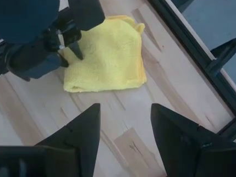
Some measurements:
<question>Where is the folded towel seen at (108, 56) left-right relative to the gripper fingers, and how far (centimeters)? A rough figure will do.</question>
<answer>Just about 1 cm left.</answer>
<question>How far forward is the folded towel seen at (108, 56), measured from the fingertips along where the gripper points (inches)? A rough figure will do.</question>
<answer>The folded towel seen at (108, 56): 9 in.</answer>
